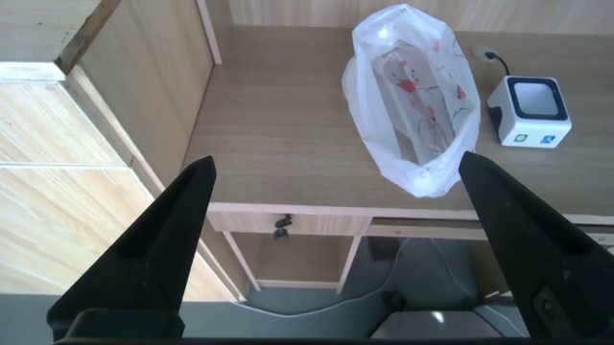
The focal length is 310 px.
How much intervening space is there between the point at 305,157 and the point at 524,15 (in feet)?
1.982

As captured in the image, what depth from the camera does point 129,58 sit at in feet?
1.195

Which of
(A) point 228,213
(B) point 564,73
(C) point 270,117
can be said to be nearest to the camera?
(A) point 228,213

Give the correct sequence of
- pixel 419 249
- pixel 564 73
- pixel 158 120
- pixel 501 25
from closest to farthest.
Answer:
pixel 158 120
pixel 564 73
pixel 501 25
pixel 419 249

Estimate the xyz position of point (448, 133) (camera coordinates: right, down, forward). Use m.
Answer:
(0.237, -0.076, 0.513)

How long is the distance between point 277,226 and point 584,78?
2.284 ft

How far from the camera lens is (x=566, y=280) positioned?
0.076 m

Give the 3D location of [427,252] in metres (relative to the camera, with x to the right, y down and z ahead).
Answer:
(0.459, 0.262, 1.164)

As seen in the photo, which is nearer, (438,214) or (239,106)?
(438,214)

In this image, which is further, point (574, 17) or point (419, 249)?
point (419, 249)

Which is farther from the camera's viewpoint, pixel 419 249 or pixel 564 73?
pixel 419 249

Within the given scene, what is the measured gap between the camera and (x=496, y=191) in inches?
4.08

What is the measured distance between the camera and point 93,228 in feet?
1.798

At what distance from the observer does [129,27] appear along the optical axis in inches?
14.13

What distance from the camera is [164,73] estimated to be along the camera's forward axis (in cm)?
45.1

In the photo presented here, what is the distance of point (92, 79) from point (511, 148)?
613 millimetres

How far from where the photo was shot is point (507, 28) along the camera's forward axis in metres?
0.714

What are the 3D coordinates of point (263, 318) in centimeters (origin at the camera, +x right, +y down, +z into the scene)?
(-12.7, 45.5, 105.6)

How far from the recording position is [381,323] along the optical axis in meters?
1.040

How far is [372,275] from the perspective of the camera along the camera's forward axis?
112.2 centimetres

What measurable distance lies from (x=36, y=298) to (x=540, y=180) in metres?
1.563

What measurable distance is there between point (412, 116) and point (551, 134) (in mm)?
225

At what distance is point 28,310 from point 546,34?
1.778 metres
